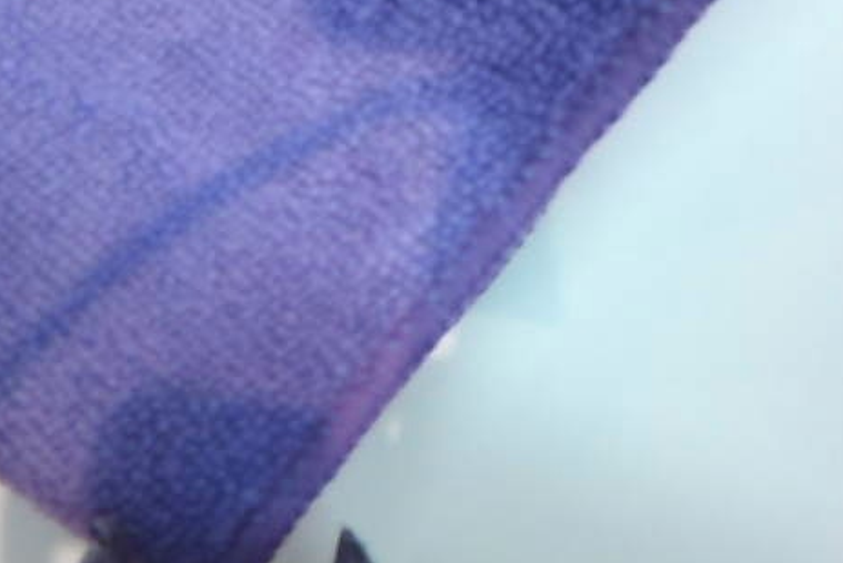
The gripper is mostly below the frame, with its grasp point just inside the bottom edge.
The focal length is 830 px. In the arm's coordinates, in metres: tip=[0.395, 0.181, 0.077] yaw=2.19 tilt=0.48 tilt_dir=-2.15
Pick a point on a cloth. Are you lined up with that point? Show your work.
Cloth: pixel (150, 102)
Where the gripper would land: (271, 476)
Gap right in the image ≈ -0.019 m
Gap up in the image ≈ 0.049 m
Image right, in the arm's axes = (cos(yaw), sin(yaw)) = (cos(2.19), sin(2.19)) = (-0.580, 0.814)
Image up, in the arm's axes = (-sin(yaw), cos(yaw)) = (-0.814, -0.580)
Move = gap right × image right + gap up × image up = -0.019 × (-0.580, 0.814) + 0.049 × (-0.814, -0.580) = (-0.029, -0.044) m
Goal = tip + move = (0.395, 0.181) + (-0.029, -0.044) = (0.366, 0.137) m
Length of the move = √((-0.029)² + (-0.044)²) = 0.053 m
Lined up (within 0.02 m)? 0.053 ≥ 0.02, so no
